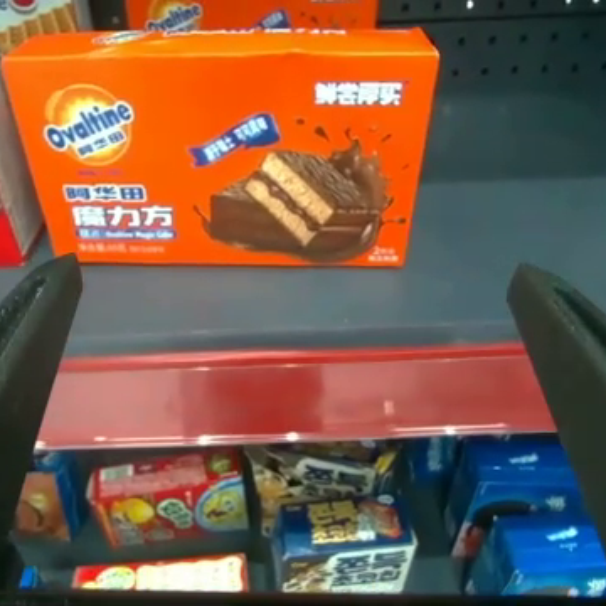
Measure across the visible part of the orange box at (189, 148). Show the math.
Real size ≈ 16.2 cm
Edge pixels: (26, 148), (423, 148)
Size in pixels = 423 - 26 = 397 px
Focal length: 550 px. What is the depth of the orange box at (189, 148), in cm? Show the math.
Distance from the camera = focal length * real size / size in pixels = 550 * 16.2 / 397 = 22.4 cm
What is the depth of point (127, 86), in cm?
20.9
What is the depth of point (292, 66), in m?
0.205
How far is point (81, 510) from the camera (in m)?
0.557
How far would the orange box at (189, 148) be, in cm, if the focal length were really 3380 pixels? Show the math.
Distance from the camera = focal length * real size / size in pixels = 3380 * 16.2 / 397 = 137.9 cm
